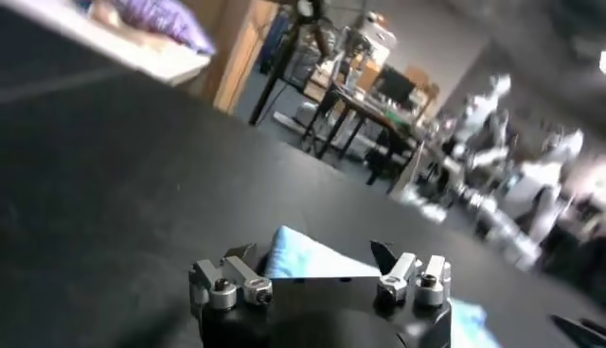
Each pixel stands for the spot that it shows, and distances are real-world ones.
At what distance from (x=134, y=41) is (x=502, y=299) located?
88.1 centimetres

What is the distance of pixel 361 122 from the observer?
140.77 inches

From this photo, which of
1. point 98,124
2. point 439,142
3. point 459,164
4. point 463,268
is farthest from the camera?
point 439,142

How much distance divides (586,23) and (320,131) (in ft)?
17.996

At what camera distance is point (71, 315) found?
18.2 cm

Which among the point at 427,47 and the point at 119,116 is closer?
the point at 119,116

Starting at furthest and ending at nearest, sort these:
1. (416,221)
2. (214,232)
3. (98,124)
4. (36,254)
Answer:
(416,221)
(98,124)
(214,232)
(36,254)

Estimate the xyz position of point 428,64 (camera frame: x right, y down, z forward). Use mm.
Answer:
(2928, -2601, 7279)

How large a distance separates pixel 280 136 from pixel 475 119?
1.840m

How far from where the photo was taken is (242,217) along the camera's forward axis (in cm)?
35.1

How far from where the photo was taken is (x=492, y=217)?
1.654m

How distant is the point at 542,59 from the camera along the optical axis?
659.6cm

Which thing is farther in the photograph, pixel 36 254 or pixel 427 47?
pixel 427 47

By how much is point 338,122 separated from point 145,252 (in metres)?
2.244

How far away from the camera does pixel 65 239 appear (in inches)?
8.63

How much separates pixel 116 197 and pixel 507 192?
2.134 m

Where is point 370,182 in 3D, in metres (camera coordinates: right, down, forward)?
(0.561, 0.063, 2.619)

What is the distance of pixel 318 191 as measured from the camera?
0.513 metres

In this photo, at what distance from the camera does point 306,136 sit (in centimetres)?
362.0

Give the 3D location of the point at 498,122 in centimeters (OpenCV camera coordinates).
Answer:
(161.8, -44.1, 256.8)

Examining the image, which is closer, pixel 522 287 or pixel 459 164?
pixel 522 287

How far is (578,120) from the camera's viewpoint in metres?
6.704

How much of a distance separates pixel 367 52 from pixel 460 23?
425.1cm
